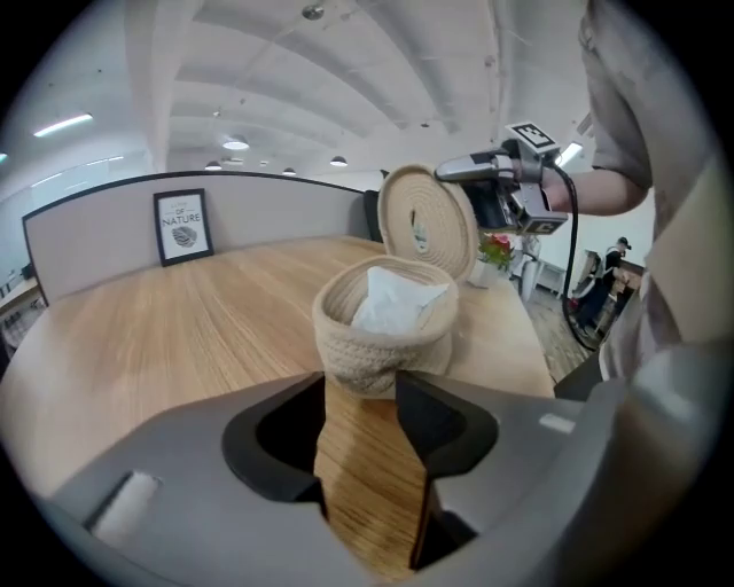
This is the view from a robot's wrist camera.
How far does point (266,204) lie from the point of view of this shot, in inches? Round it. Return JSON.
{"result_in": 22}
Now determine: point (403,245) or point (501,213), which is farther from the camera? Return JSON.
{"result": "point (403,245)"}
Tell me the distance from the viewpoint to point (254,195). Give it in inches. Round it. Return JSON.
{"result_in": 20}
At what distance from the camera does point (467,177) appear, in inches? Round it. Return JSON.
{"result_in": 7}
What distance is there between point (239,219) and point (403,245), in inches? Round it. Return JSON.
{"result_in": 21}
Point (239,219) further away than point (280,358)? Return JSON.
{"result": true}
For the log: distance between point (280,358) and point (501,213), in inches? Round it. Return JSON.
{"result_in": 14}
